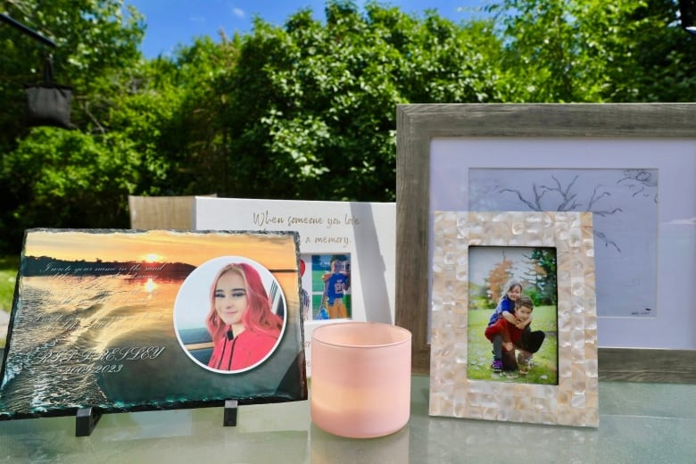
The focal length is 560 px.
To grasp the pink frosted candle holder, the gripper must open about 94 mm.
